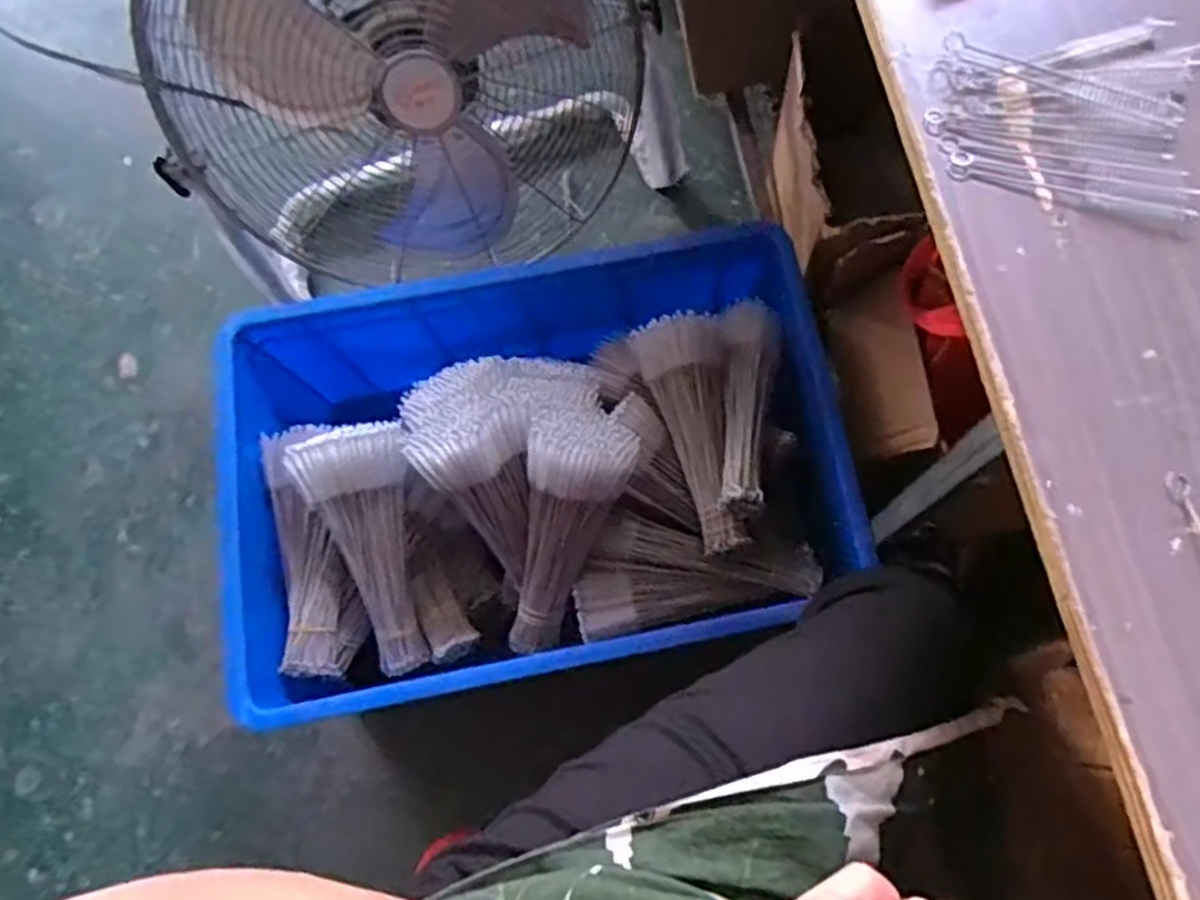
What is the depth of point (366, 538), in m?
0.798
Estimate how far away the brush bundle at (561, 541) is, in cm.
80.2
